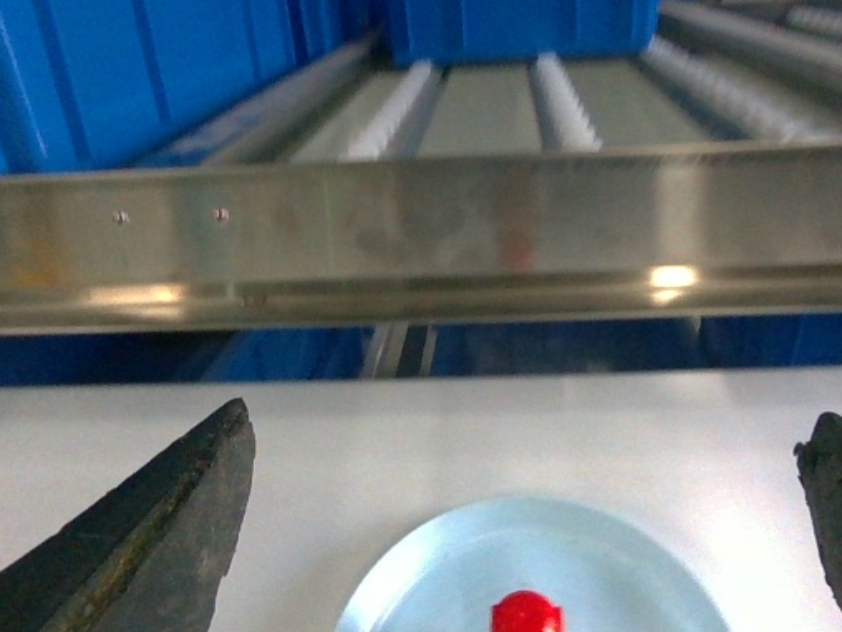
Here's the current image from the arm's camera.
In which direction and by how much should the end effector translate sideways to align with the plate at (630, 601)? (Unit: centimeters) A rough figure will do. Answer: Right: 7 cm
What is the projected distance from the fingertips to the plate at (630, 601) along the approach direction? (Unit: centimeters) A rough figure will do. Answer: 12 cm
